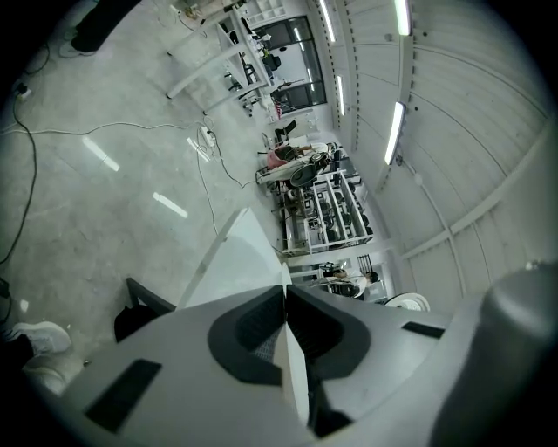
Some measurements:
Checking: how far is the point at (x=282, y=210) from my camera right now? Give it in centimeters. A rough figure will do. 313
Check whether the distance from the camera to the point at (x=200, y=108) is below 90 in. Yes
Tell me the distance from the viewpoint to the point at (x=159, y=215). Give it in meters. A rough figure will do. 0.60
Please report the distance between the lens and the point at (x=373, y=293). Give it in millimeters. 5413
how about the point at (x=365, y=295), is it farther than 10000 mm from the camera No
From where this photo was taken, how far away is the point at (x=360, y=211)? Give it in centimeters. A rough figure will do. 262
